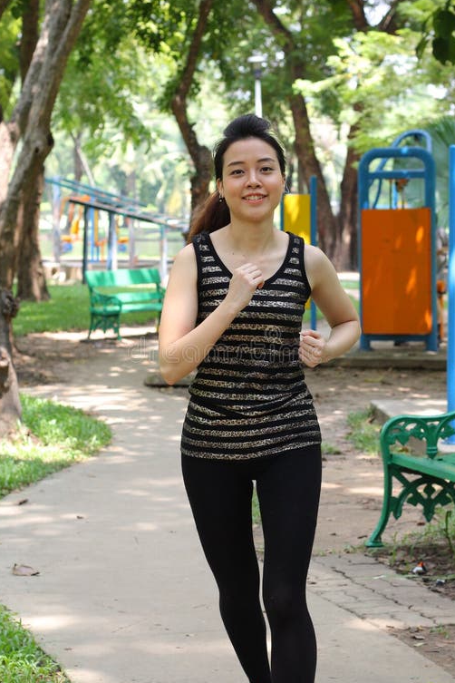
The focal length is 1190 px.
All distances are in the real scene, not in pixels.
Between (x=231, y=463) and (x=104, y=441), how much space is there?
6.35 m

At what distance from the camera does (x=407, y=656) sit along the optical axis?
14.4ft

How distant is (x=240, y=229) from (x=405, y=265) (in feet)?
36.4

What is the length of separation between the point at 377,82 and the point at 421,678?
22418 mm

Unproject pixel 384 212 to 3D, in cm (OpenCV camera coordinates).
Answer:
(188, -154, 1425)

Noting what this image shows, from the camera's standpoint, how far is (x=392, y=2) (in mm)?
30523

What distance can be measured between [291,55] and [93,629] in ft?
90.6

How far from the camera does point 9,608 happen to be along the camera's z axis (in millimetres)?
5055

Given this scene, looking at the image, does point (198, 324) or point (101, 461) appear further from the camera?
point (101, 461)

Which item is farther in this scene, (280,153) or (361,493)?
(361,493)

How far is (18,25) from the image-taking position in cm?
2066

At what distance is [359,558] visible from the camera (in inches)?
236

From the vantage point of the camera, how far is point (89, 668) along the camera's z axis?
4.28 metres

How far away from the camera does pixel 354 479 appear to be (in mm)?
8152

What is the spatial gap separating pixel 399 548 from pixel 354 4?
24204 millimetres

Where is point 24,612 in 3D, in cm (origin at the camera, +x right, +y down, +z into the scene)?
(-85, 114, 500)

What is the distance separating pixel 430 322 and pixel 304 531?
37.2 ft

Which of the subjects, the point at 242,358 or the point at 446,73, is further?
the point at 446,73

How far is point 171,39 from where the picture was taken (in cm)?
2032

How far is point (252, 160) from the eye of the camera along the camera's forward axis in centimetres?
334

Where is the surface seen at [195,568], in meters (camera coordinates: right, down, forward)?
(-0.16, 1.10, 5.80)

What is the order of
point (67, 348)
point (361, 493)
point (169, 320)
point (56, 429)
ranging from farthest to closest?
point (67, 348)
point (56, 429)
point (361, 493)
point (169, 320)

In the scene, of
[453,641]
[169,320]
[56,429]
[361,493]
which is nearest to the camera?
[169,320]
